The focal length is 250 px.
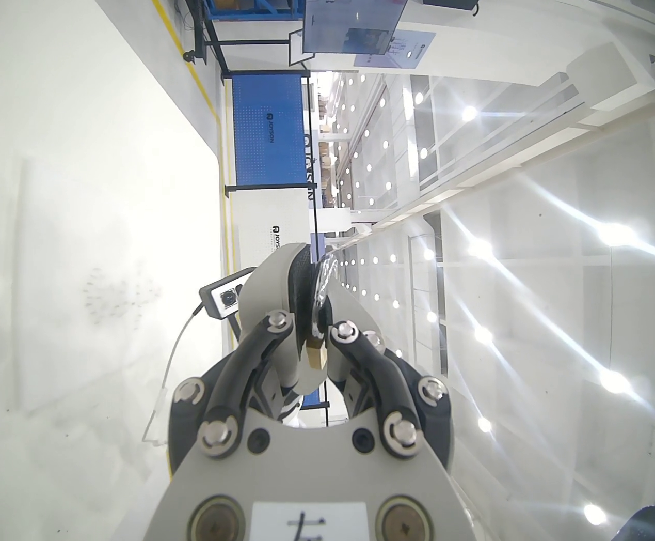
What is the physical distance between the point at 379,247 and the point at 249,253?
7.15 metres

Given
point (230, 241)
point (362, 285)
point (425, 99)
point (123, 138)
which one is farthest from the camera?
point (362, 285)

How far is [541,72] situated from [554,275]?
15.806ft

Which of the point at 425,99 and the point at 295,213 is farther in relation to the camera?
the point at 425,99

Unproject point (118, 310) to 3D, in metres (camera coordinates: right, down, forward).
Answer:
(-0.248, 0.047, 0.274)

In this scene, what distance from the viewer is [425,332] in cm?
782.2

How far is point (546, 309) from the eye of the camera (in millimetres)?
6023

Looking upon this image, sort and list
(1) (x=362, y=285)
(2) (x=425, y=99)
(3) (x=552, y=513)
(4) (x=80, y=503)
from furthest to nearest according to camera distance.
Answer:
(1) (x=362, y=285)
(2) (x=425, y=99)
(3) (x=552, y=513)
(4) (x=80, y=503)

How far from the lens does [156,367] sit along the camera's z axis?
358 mm

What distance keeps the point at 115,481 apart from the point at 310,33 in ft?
9.53

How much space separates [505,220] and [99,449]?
872.5cm

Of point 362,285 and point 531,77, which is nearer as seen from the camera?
point 531,77

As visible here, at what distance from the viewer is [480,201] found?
24.690 feet

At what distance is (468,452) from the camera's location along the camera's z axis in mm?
6482

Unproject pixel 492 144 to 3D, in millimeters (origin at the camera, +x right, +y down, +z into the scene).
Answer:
(4248, -3236, 6279)

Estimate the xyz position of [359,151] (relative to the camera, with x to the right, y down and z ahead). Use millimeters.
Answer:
(1213, -4518, 9339)

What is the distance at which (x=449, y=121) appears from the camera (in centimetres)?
698.9

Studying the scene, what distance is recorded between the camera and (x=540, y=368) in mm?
5766

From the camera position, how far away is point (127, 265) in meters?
0.29

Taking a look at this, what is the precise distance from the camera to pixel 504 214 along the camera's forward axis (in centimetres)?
703.3

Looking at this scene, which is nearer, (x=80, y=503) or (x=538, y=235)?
(x=80, y=503)

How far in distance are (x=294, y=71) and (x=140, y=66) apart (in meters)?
3.41

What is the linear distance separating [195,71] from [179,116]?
242.4 cm
